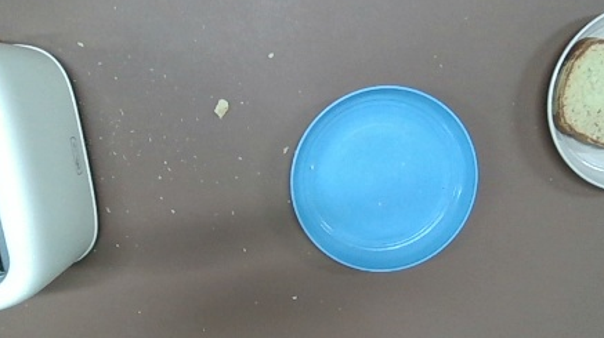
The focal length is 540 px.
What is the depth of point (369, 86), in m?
0.566
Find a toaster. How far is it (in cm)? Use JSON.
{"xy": [28, 163], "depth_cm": 42.8}
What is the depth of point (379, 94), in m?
0.555
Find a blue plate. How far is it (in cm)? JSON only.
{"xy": [384, 178], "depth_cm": 57.9}
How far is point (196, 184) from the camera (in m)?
0.580
